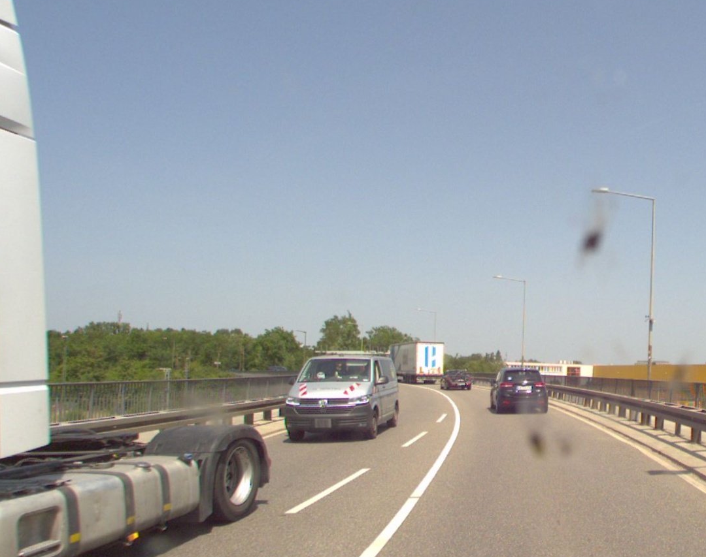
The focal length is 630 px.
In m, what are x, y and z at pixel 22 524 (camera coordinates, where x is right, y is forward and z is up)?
(-1.93, 4.59, -1.53)

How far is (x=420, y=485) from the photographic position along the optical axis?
26.4ft

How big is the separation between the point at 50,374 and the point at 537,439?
386 inches

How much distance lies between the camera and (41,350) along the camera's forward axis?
4.82 meters

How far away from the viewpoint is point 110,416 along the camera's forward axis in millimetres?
5285

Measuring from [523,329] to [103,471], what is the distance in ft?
154

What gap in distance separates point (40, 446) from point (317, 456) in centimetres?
742

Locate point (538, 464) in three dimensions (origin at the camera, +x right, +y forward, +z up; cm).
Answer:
(280, 915, -277)

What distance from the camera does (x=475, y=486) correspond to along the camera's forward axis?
7.70m

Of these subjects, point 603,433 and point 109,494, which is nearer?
point 109,494

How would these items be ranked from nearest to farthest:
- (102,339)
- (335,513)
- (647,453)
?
(102,339) → (335,513) → (647,453)

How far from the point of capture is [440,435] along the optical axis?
47.2 feet

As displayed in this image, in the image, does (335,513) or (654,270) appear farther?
(654,270)

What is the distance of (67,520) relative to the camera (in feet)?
16.2

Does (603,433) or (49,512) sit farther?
(603,433)

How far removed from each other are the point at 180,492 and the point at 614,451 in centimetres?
735

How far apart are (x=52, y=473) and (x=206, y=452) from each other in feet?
6.59

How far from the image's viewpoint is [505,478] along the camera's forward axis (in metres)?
7.99

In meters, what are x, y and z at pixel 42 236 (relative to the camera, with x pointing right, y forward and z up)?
(-1.83, 4.93, 0.22)

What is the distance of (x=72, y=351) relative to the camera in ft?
16.6

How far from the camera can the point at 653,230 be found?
24089mm

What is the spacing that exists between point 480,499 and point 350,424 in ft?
25.4

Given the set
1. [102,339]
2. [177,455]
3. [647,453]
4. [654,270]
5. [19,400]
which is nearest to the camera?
[19,400]
